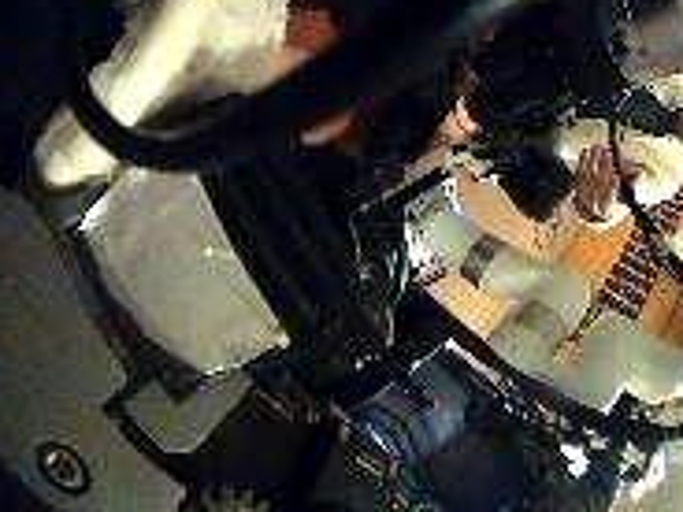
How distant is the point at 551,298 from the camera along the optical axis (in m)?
0.33

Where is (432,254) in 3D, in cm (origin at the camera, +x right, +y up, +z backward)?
(18.7, -0.2, -57.7)

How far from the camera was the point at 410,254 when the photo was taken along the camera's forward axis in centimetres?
53.9

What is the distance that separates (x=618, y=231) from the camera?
3.53 meters

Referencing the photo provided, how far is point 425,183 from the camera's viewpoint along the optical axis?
48.7cm

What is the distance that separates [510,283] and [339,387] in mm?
341

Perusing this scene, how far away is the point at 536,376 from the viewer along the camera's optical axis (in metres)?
0.30

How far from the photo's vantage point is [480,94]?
0.638 feet

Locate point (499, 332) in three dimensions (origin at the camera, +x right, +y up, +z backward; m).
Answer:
(0.204, -0.115, -0.353)

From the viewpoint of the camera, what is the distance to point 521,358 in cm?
31.6

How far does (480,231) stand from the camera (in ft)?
1.45

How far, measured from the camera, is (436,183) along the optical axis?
18.99 inches

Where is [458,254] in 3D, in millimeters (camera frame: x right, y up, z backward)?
(190, -4, -448)
